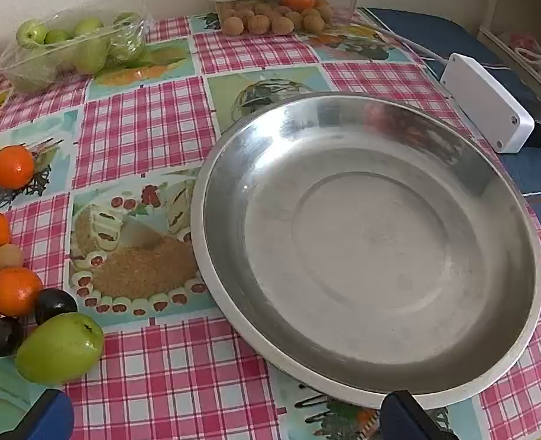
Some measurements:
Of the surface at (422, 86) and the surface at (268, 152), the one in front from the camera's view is the surface at (268, 152).
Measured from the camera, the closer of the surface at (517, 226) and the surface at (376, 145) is the surface at (517, 226).
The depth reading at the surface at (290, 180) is 26.2 cm.
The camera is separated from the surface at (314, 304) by 20.6 cm.
